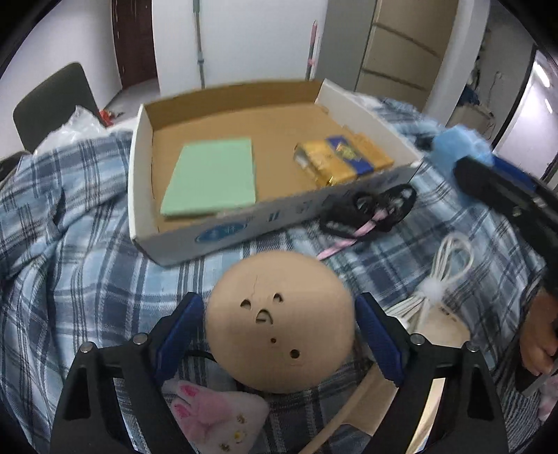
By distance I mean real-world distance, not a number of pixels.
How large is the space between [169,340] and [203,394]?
0.107 ft

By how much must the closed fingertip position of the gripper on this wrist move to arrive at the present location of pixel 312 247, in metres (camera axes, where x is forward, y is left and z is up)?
(0.016, -0.023, 0.027)

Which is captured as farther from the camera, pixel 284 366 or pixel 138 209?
pixel 138 209

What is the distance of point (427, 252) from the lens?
0.510 ft

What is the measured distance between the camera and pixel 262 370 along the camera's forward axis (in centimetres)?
8.7

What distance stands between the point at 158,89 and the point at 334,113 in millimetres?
3201

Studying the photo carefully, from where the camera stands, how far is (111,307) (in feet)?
0.316

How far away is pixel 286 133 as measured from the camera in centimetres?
21.6

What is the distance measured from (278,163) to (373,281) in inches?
5.05

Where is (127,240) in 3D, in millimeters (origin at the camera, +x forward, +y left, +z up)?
(131, 113, -4)

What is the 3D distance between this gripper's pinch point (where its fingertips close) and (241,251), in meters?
0.036

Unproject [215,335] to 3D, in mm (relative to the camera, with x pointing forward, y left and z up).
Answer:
(96, 32, -50)

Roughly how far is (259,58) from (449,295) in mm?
1342

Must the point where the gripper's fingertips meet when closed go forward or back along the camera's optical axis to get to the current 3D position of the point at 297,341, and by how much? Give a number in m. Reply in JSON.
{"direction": "back", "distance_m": 0.036}

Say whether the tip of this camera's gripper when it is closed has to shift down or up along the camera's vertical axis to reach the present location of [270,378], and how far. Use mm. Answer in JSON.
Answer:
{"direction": "down", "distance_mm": 32}

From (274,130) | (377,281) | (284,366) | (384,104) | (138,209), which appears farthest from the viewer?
(384,104)

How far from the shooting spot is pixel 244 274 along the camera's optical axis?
0.371ft

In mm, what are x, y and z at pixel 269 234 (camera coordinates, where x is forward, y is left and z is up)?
(149, 7, 1)

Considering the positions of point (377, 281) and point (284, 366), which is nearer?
point (284, 366)

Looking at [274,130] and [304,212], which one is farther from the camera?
[274,130]

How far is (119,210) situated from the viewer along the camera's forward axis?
0.478 feet

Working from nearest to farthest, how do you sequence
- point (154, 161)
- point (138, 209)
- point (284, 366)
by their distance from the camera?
point (284, 366) → point (138, 209) → point (154, 161)

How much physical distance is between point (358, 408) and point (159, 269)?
5.99 inches

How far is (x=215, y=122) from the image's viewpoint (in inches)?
8.54

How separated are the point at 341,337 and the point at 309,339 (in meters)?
0.016

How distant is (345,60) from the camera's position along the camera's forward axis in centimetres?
77.1

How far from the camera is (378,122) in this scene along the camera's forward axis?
19.6 centimetres
